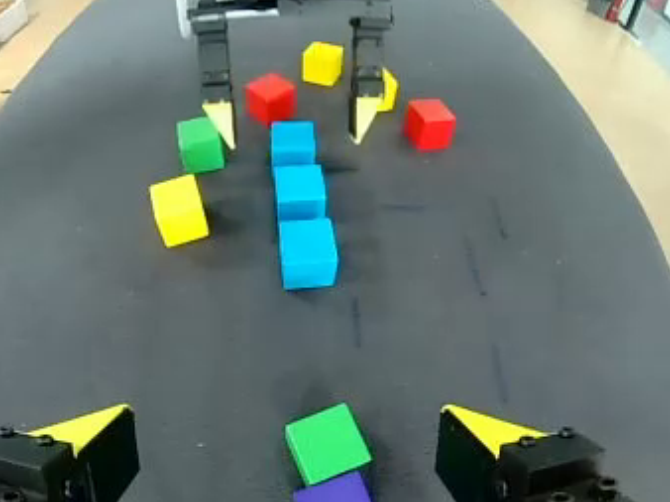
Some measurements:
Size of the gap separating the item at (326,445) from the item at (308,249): 79 millimetres
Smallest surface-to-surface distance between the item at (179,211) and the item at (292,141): 55 millimetres
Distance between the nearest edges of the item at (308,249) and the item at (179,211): 49 millimetres
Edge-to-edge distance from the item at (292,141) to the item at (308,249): 59 millimetres
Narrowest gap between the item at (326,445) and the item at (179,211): 136 millimetres
